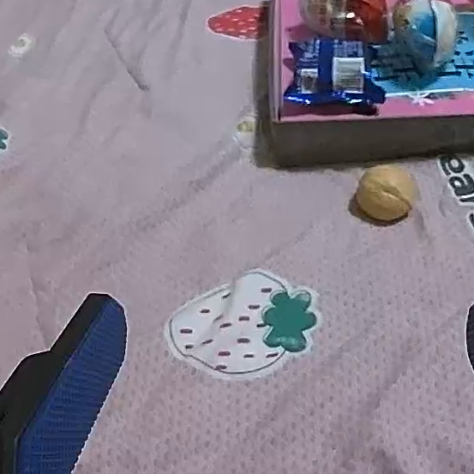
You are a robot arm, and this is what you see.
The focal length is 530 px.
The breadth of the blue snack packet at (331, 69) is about 57 mm.
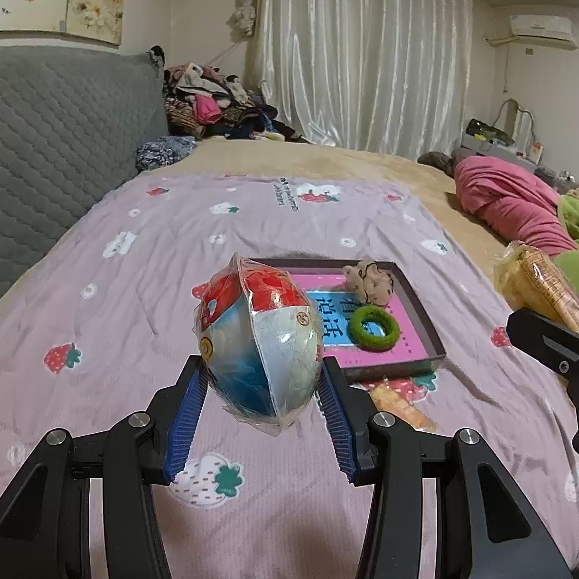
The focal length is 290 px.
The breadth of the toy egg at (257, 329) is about 55 mm.
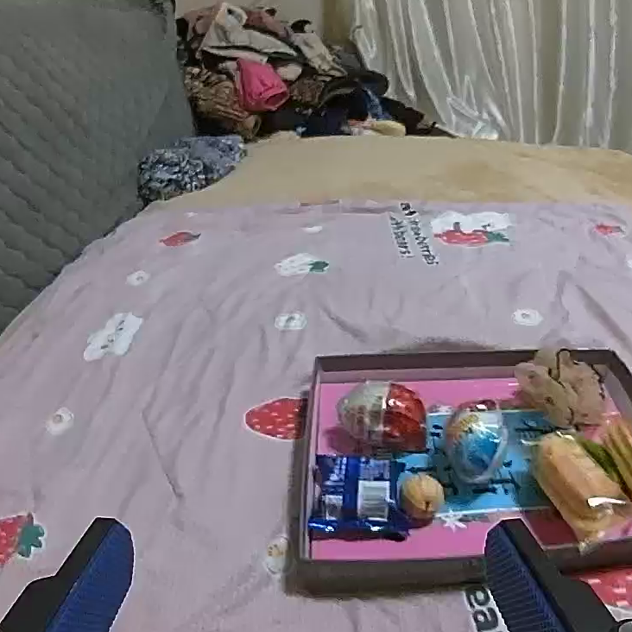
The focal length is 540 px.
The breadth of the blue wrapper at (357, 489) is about 58 mm.
